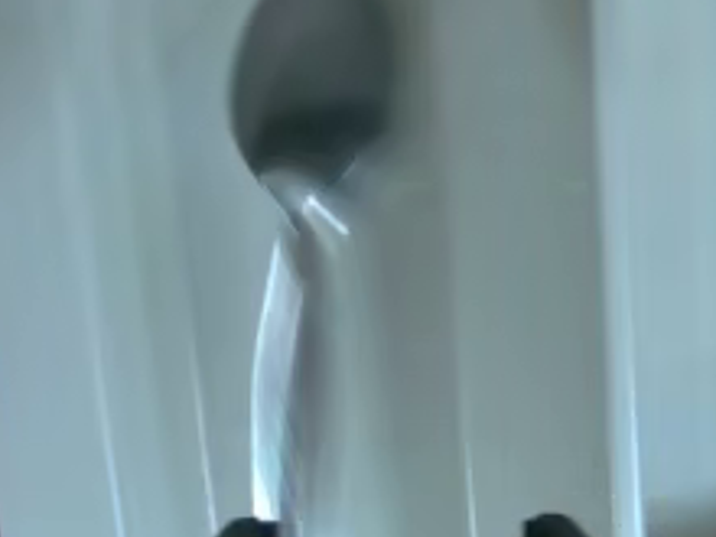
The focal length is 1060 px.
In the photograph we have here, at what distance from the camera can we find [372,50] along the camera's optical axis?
0.619 ft

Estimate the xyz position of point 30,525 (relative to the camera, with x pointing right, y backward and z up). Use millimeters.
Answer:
(-46, -154, -36)

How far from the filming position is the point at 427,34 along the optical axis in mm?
187

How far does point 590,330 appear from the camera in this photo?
163 mm

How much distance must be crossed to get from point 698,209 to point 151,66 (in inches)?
4.28

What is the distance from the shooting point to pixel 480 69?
0.176 m

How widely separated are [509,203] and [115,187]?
6.9cm

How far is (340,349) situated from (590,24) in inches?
3.23

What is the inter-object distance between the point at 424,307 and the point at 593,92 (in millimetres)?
63

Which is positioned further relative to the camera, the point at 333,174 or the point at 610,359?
the point at 333,174

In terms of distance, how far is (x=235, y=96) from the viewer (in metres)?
0.185

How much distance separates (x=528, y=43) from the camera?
0.162 metres

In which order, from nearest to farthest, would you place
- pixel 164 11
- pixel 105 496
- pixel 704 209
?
1. pixel 105 496
2. pixel 164 11
3. pixel 704 209

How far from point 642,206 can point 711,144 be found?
0.060 feet

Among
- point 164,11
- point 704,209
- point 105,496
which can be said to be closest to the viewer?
point 105,496

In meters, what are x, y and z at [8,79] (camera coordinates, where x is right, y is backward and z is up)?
(-0.047, -0.142, 0.025)

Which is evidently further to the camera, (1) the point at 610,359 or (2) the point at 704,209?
(2) the point at 704,209

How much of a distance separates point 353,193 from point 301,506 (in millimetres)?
63

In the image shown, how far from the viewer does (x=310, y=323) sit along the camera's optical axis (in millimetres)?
201

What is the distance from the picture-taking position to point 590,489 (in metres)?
0.171

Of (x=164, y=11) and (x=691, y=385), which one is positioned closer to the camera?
(x=164, y=11)

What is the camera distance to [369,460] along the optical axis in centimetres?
20.9

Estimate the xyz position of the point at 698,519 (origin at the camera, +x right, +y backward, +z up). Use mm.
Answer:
(71, -221, -52)
